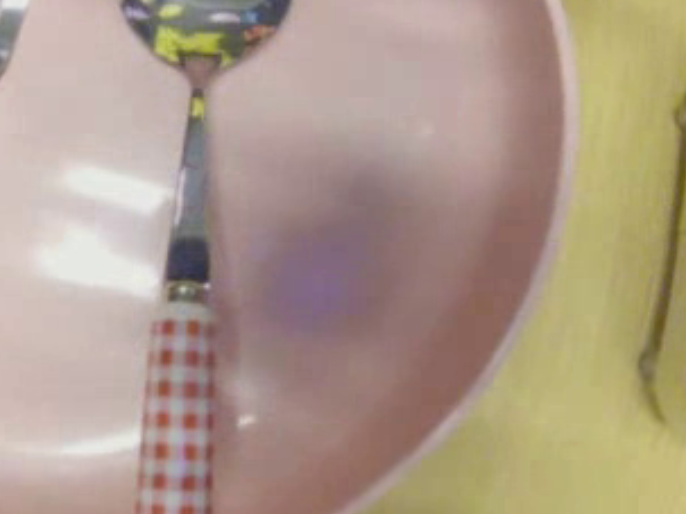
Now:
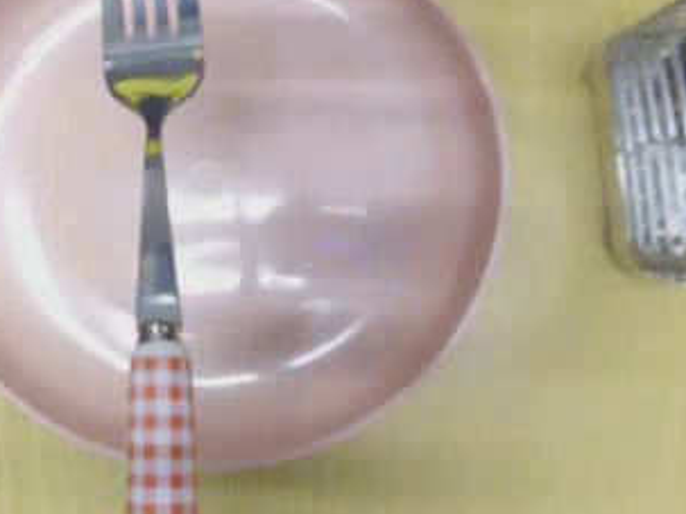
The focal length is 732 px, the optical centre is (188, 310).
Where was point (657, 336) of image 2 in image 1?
out of view
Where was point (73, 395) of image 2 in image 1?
out of view
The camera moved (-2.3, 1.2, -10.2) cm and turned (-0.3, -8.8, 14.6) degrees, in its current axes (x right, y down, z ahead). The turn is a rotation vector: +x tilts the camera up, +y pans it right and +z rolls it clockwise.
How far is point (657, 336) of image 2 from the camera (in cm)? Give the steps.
Same point in image 1: out of view, so can't triangulate
Depth ≈ 22.9 cm
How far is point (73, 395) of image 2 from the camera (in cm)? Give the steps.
Same point in image 1: out of view, so can't triangulate
Depth ≈ 24.1 cm
